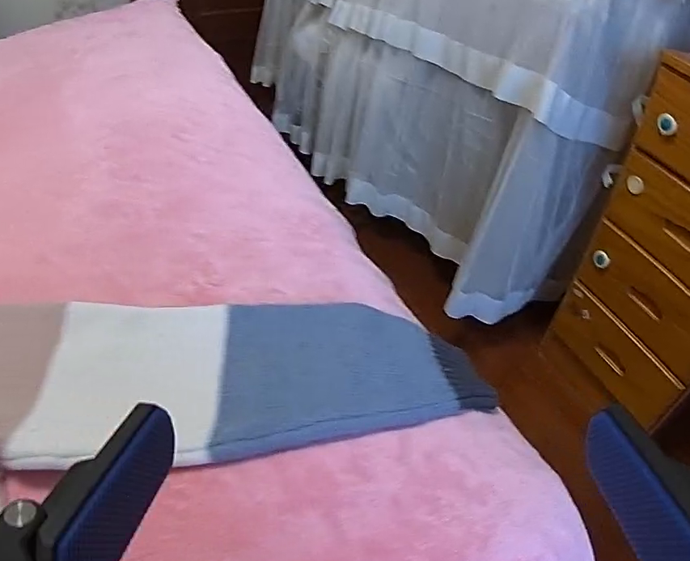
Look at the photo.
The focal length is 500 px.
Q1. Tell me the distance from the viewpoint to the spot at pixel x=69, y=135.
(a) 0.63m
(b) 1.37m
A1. a

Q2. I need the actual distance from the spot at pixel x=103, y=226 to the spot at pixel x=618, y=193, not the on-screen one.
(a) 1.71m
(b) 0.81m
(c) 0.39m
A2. b

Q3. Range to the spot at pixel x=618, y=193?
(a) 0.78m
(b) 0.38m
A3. a

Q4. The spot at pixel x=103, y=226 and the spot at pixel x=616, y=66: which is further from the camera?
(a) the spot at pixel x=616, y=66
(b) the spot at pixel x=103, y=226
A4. a

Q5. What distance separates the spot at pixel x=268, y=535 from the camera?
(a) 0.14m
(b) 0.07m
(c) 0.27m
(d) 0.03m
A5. c

